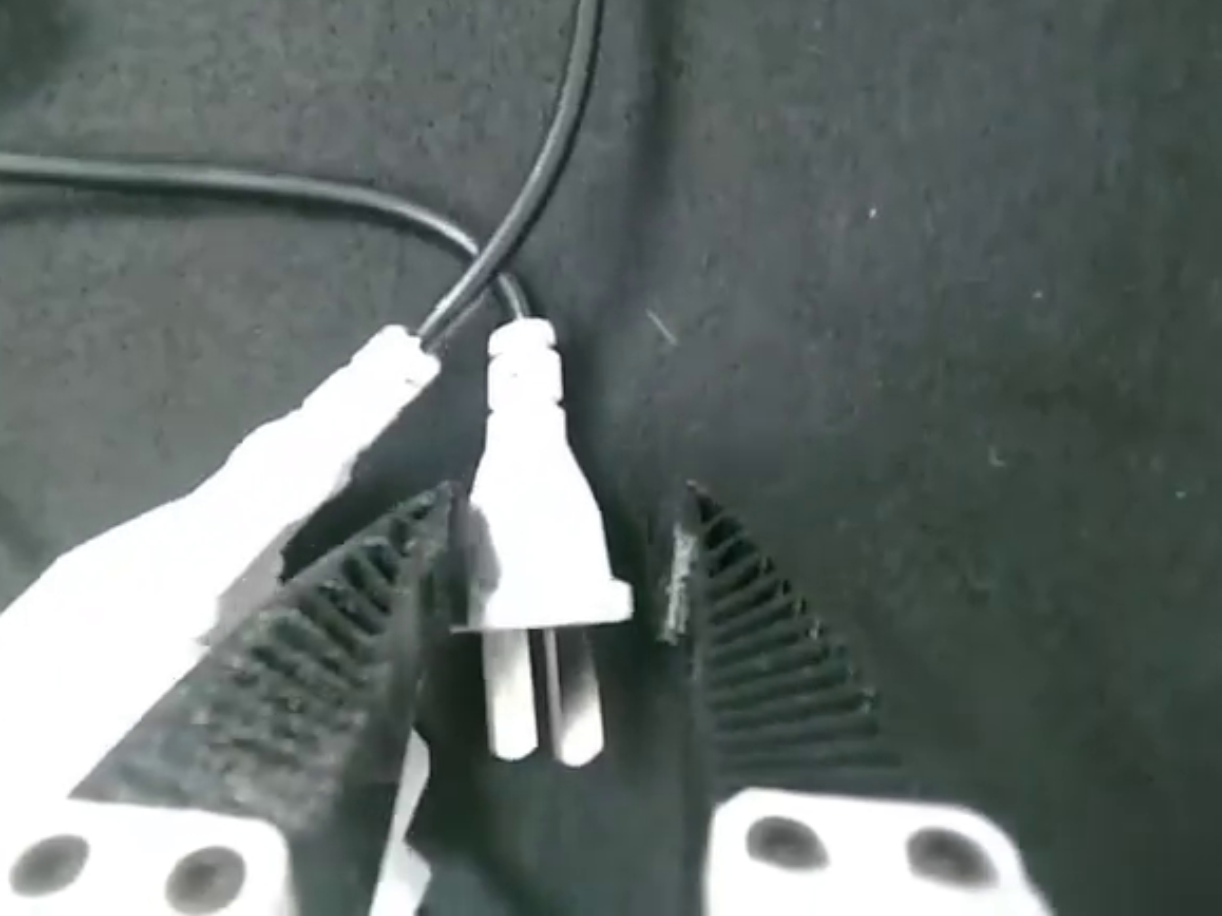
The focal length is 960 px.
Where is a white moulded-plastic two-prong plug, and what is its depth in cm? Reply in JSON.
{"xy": [543, 579], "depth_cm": 12.1}
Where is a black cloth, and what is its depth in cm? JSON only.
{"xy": [872, 266], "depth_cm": 13.4}
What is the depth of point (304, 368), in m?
0.137
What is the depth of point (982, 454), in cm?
13.3
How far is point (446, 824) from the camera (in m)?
0.136
